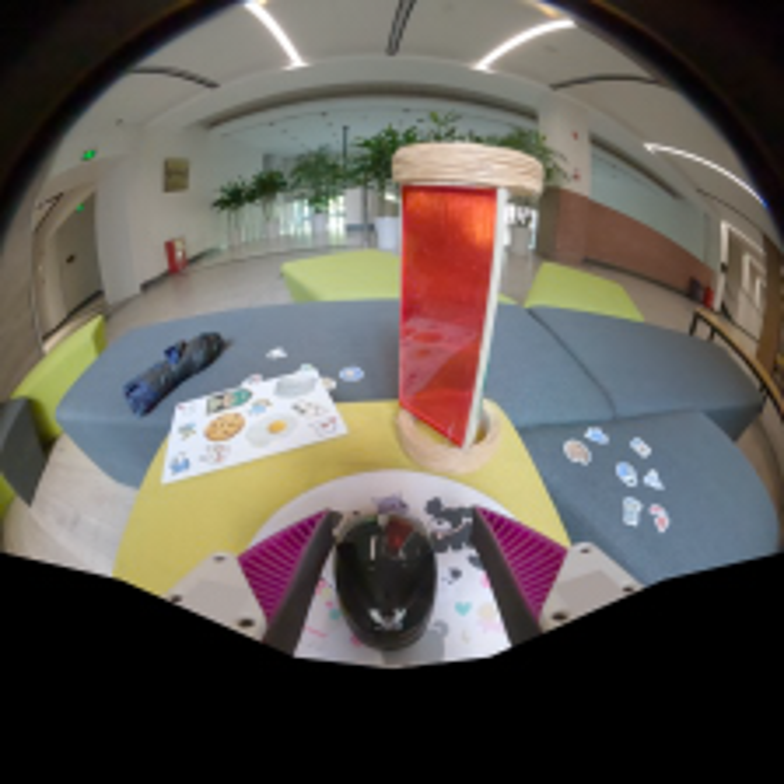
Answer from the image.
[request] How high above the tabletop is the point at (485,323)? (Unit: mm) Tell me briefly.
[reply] It's 138 millimetres up.
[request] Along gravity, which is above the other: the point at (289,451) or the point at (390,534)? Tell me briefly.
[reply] The point at (390,534) is higher.
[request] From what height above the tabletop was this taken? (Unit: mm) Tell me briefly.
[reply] The camera is at 214 millimetres.
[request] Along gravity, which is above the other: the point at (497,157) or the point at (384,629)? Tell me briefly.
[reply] The point at (497,157) is higher.
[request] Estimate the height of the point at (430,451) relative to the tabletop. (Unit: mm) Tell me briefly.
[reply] It's 18 millimetres up.
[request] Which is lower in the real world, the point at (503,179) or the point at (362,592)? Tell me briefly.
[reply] The point at (362,592) is lower.
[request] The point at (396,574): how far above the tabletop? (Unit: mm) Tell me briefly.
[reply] It's 42 millimetres up.
